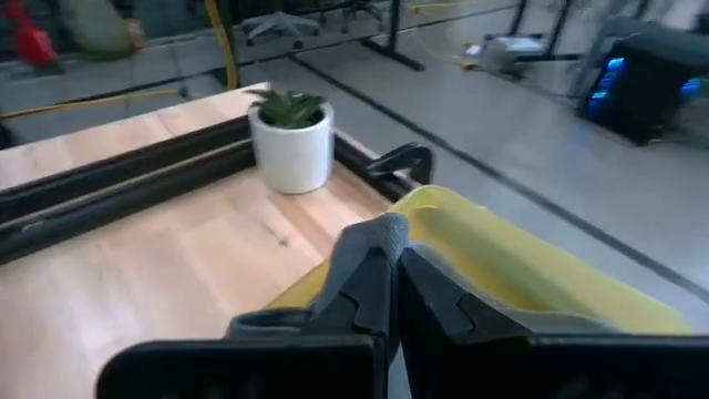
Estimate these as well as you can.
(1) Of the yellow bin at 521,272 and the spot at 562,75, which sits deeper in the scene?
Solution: the spot at 562,75
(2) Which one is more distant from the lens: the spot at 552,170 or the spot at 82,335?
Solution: the spot at 552,170
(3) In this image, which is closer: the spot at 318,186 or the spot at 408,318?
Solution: the spot at 408,318
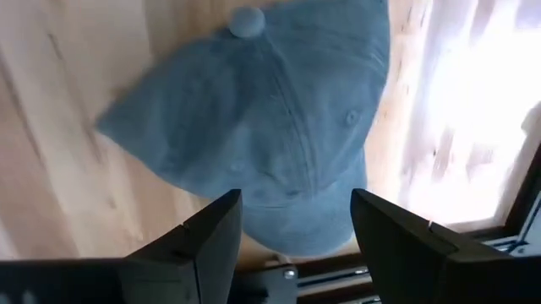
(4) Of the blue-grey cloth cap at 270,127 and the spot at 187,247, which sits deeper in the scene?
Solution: the blue-grey cloth cap at 270,127
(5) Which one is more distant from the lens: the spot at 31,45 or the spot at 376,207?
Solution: the spot at 31,45
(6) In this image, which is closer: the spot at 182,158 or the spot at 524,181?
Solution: the spot at 182,158
